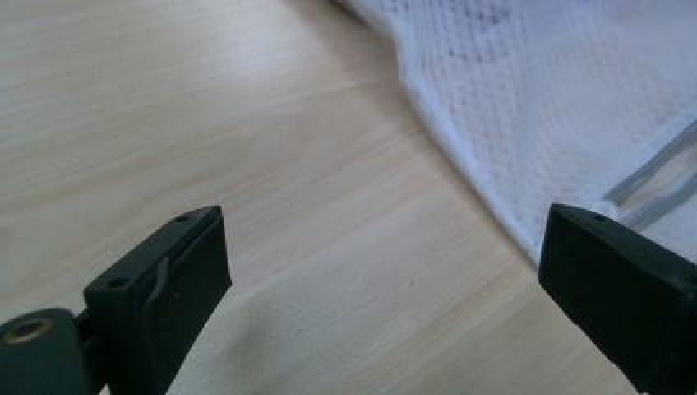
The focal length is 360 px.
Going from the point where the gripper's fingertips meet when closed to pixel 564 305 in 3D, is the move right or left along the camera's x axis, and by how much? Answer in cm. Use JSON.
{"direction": "right", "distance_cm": 4.4}

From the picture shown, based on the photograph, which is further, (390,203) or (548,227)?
(390,203)

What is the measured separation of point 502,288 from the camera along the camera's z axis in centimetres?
14.1

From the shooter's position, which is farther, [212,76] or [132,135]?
[212,76]

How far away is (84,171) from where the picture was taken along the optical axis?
14.7 cm

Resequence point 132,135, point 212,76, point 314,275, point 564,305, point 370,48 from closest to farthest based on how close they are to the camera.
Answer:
point 564,305, point 314,275, point 132,135, point 212,76, point 370,48

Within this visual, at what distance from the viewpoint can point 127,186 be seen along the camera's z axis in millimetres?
145

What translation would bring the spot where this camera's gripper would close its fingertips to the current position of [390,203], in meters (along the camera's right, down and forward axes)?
(0.009, -0.005, 0.042)

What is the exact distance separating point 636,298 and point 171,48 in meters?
0.21

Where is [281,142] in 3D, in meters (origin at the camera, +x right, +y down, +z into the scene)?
(-0.031, -0.026, 0.165)

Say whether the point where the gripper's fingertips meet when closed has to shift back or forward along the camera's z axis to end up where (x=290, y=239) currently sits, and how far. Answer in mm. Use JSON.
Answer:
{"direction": "forward", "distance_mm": 29}

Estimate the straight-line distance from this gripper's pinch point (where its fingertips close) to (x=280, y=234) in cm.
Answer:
4.8

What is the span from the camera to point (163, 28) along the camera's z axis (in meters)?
0.19

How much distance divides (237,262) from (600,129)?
0.20m

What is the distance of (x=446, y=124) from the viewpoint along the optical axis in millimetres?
176

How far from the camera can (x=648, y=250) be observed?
6.9 centimetres

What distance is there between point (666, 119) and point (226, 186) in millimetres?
239

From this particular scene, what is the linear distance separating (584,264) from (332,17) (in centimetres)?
19.3

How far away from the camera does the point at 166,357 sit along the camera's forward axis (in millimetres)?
67

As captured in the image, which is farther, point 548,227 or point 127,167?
point 127,167

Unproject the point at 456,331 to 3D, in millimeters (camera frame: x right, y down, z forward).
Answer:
(40, 49, 131)

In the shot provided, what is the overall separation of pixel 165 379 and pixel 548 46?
24.8cm

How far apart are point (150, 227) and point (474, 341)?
0.426 ft

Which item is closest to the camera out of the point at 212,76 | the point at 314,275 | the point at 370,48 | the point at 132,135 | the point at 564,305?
the point at 564,305

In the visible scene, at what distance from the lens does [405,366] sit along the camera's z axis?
12.4cm

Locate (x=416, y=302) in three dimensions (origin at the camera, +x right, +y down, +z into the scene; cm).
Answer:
(2.6, 3.9, 13.5)

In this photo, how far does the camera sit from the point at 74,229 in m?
0.13
